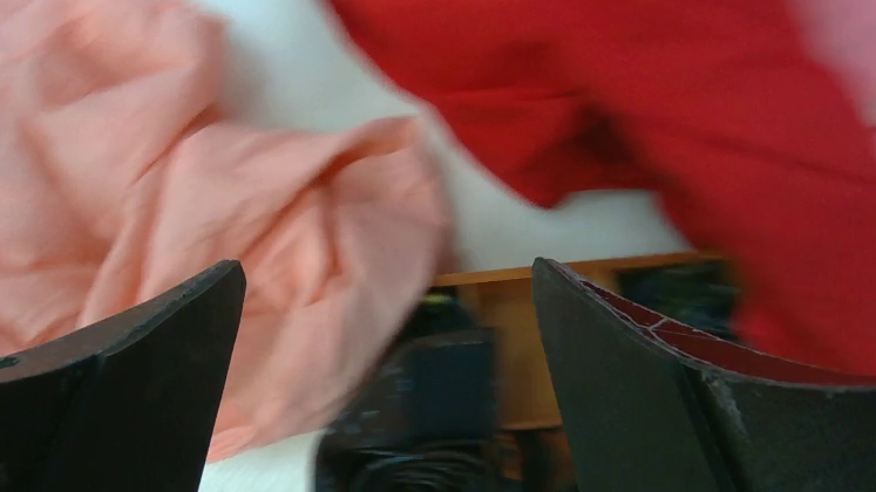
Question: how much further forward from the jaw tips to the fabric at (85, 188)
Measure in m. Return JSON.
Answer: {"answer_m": 0.127}

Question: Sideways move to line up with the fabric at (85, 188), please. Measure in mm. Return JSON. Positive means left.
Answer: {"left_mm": 187}

